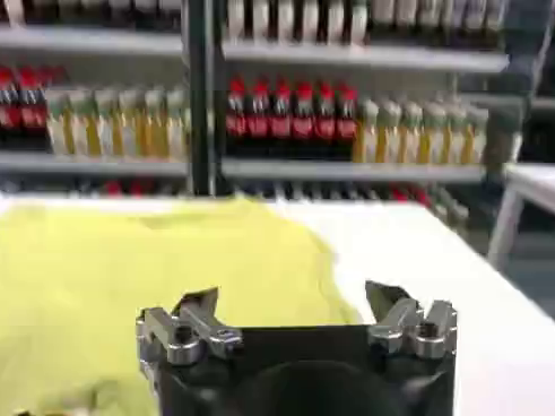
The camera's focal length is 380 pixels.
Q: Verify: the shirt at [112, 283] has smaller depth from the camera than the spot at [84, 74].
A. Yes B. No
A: A. Yes
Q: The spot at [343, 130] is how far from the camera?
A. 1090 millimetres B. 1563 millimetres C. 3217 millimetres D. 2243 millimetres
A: A. 1090 millimetres
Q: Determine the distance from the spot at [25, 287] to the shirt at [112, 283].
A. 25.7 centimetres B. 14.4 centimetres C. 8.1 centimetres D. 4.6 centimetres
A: C. 8.1 centimetres
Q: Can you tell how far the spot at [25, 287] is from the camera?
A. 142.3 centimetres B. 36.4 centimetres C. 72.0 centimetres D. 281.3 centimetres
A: B. 36.4 centimetres
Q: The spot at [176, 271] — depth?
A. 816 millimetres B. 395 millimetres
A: B. 395 millimetres
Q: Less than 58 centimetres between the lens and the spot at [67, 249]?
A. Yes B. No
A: A. Yes
